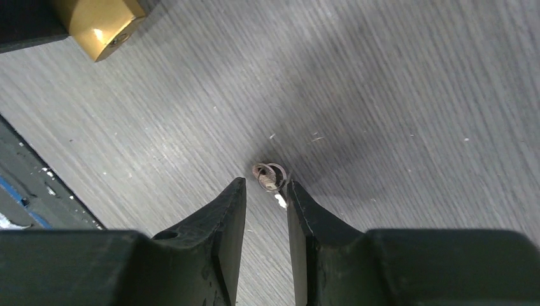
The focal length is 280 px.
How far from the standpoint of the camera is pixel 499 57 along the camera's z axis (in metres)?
0.099

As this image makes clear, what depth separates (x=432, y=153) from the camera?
0.399ft

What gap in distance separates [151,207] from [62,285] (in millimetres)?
178

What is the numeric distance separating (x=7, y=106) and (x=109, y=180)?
85mm

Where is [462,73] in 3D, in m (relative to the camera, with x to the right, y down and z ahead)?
(0.073, -0.031, 0.104)

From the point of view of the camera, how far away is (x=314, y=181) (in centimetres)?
14.6

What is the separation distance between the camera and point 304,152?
0.140 m

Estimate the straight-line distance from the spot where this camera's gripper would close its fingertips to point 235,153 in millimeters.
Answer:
24

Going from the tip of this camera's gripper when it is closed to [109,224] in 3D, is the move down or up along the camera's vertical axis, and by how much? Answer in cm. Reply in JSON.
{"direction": "down", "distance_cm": 4.0}

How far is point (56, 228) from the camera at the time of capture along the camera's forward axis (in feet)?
0.808

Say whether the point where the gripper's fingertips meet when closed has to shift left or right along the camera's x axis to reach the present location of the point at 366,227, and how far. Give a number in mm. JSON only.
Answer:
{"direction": "right", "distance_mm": 55}

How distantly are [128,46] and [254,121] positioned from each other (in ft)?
0.248

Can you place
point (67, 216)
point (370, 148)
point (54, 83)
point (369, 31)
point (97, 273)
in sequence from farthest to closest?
1. point (67, 216)
2. point (54, 83)
3. point (370, 148)
4. point (369, 31)
5. point (97, 273)

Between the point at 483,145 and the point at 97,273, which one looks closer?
the point at 97,273

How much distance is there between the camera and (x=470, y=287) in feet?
0.101

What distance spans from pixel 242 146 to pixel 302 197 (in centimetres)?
5.0

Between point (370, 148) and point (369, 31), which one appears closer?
point (369, 31)

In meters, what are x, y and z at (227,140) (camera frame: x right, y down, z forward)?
(-0.024, -0.007, 0.150)

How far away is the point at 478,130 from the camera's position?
112 millimetres

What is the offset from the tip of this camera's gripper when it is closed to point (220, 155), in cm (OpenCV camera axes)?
(-2.6, -1.6, 0.7)

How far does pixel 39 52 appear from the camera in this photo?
16.0 centimetres

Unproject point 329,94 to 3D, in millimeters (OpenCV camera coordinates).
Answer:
(26, -26, 123)

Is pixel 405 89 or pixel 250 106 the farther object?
pixel 250 106

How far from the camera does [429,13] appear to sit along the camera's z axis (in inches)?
3.90

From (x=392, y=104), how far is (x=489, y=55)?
0.036 metres

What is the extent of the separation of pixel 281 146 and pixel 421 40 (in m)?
0.076

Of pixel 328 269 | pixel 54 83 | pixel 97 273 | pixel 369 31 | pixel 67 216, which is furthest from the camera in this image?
pixel 67 216
